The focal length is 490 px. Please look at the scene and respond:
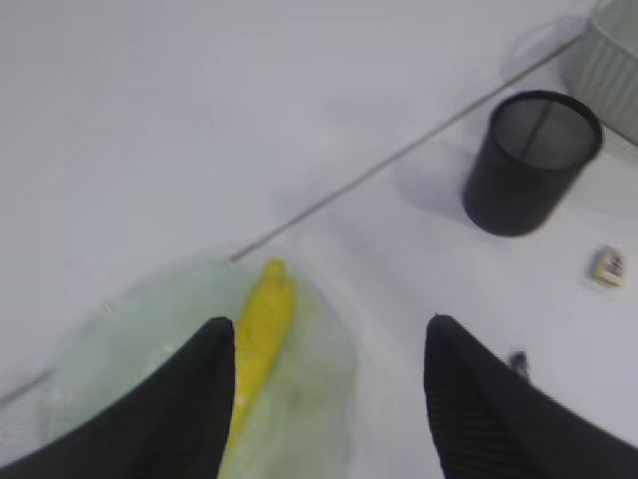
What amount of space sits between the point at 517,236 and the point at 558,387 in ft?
0.42

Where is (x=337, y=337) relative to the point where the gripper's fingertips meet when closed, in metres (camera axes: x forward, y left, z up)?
(0.269, -0.012, -0.059)

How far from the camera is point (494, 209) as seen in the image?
1.346 feet

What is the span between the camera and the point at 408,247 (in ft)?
1.41

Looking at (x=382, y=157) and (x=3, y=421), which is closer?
(x=3, y=421)

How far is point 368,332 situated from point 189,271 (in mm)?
157

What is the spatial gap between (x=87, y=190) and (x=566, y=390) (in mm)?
448

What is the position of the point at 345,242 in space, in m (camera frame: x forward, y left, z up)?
(0.436, -0.023, -0.018)

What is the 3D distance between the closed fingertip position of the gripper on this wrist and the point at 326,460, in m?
0.27

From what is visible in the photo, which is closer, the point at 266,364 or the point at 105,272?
the point at 266,364

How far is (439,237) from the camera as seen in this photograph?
43.5 cm

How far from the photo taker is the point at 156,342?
37.8 centimetres

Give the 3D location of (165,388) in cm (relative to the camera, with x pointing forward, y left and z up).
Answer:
(8.5, 2.6, -2.9)

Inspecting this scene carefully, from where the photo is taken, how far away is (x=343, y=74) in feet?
1.80

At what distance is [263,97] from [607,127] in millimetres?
347

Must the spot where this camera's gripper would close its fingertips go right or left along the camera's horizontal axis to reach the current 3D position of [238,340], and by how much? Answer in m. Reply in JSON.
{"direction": "left", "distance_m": 0.060}

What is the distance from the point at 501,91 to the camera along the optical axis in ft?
1.73

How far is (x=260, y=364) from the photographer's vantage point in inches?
14.10

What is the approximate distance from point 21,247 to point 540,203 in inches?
17.47

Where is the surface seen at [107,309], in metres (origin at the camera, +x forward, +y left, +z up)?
(0.397, 0.170, -0.069)

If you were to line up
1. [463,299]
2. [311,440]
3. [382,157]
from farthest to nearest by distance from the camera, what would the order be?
[382,157] → [463,299] → [311,440]

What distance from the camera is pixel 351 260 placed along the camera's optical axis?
426 millimetres

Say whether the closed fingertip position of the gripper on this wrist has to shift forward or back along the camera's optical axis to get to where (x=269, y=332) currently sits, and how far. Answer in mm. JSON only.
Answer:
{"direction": "forward", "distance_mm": 242}

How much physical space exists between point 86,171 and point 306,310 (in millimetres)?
262

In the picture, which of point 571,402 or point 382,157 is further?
point 382,157

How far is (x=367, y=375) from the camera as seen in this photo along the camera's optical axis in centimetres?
37.8

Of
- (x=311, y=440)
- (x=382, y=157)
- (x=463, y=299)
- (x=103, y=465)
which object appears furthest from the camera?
(x=382, y=157)
